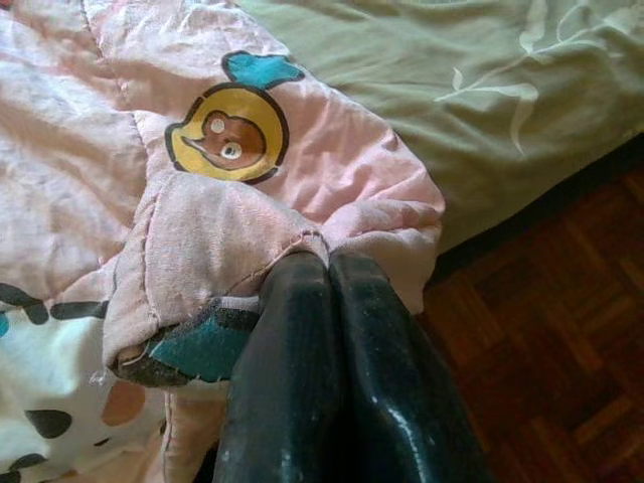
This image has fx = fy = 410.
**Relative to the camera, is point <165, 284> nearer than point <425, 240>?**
Yes

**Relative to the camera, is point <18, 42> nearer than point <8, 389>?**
No

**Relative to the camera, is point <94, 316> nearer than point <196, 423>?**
No

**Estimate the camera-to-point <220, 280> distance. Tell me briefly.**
Its depth is about 9 cm.

